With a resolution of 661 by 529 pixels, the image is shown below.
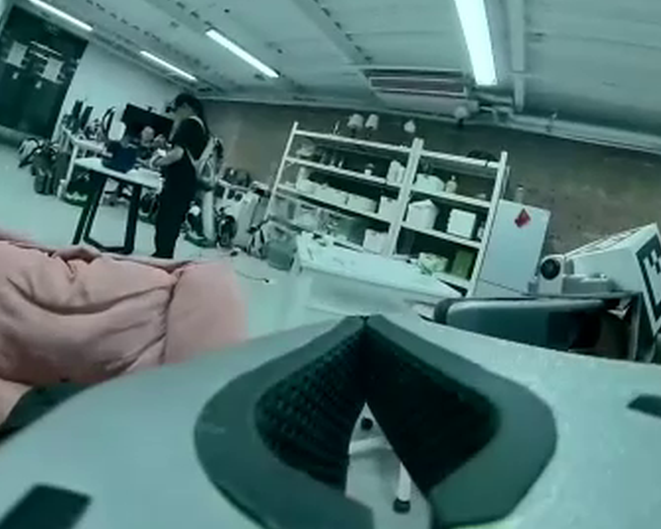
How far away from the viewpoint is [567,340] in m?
0.161

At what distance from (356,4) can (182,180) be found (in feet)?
7.666

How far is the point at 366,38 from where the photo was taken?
2.723 metres

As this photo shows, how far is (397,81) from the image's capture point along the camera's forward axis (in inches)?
123.19

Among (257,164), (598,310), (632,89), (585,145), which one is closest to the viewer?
(598,310)

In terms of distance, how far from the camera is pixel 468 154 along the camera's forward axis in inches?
117.64

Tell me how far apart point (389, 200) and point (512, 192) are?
4.808ft

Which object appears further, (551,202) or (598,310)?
(551,202)

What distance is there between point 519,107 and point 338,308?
3.200m

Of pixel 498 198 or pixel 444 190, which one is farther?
pixel 444 190

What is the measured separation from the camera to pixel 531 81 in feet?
7.752

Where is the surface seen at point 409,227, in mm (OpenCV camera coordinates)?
(909, -398, 3370)

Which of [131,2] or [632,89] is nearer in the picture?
[632,89]

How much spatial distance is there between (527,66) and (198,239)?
13.723 feet

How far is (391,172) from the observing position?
11.464ft

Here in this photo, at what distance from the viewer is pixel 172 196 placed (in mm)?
2226

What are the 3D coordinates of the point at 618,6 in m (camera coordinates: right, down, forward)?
(2.073, -1.649, 0.999)

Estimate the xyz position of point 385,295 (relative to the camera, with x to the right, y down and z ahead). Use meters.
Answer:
(0.252, 0.146, 1.400)

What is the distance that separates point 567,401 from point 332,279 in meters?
1.342

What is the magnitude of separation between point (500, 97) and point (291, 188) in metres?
3.109

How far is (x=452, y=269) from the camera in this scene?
10.396 ft

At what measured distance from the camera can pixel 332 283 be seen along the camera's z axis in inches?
55.15

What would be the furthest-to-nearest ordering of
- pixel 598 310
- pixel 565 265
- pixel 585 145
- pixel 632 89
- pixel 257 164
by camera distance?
1. pixel 257 164
2. pixel 585 145
3. pixel 632 89
4. pixel 565 265
5. pixel 598 310
